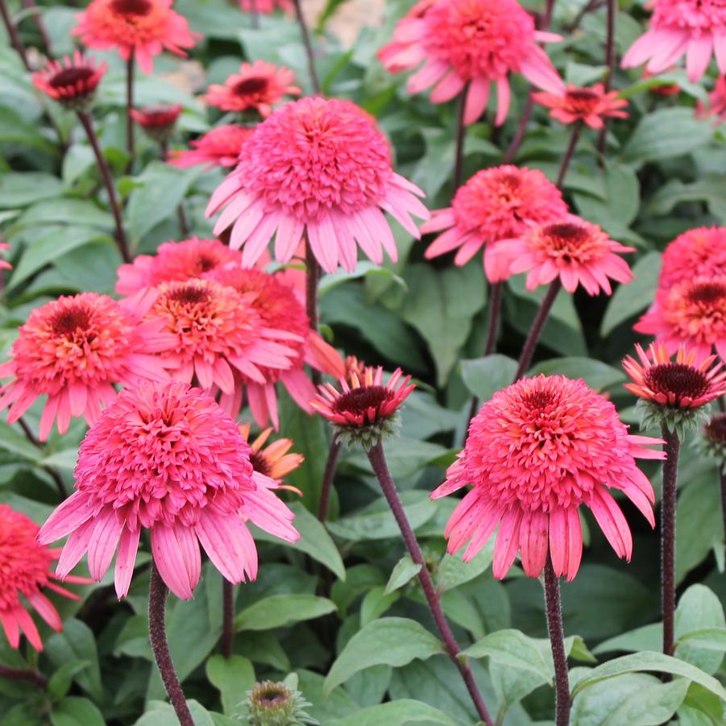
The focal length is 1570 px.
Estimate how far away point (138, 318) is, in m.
0.625
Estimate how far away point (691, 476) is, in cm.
74.7
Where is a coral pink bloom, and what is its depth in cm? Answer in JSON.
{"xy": [166, 492], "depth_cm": 48.8}
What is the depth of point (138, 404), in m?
0.504
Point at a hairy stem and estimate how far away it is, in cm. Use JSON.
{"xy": [557, 644], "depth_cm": 52.8}
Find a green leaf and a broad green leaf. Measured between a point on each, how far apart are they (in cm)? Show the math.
Green leaf: at (443, 309), depth ~ 86.0 cm
Broad green leaf: at (382, 648), depth ~ 58.2 cm
Difference in the image plane ~ 14.1 cm
Depth difference = 86.0 - 58.2 = 27.8 cm
Total distance = sqrt(difference in the image plane**2 + depth difference**2) = sqrt(14.1**2 + 27.8**2) = 31.2 cm
